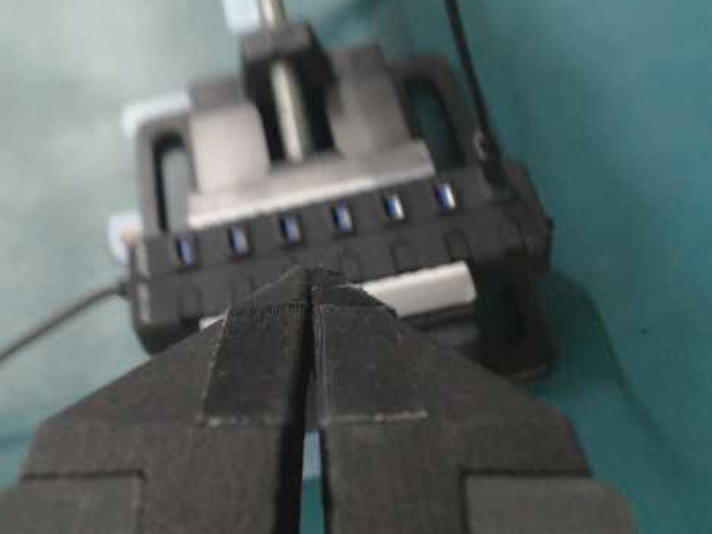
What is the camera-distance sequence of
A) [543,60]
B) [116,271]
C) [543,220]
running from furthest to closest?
[543,60], [116,271], [543,220]

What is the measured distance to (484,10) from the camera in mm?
510

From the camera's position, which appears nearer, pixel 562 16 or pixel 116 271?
pixel 116 271

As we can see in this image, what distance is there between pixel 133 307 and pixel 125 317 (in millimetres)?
72

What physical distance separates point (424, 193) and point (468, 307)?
55mm

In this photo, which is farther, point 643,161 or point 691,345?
point 643,161

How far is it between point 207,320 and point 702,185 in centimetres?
23.5

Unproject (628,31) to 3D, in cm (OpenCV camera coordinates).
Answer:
(14.0, -12.1, 49.0)

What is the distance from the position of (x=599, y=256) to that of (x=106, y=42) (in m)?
0.297

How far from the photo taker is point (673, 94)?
462mm

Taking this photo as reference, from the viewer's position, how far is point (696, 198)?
0.427 metres

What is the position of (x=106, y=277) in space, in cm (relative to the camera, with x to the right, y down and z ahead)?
(-11.7, 0.5, 43.5)

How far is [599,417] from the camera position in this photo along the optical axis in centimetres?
37.3

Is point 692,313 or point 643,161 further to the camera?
point 643,161

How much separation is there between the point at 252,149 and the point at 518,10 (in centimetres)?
17.6

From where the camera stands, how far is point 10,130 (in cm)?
49.5

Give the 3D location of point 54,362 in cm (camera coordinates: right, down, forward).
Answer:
(-13.4, 4.2, 41.2)

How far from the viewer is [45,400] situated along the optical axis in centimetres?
40.1

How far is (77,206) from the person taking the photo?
18.15 inches

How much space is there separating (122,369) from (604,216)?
22.5 cm

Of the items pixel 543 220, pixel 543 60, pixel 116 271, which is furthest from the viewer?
pixel 543 60

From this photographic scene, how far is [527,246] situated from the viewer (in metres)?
0.357

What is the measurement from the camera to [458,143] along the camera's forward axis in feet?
1.478
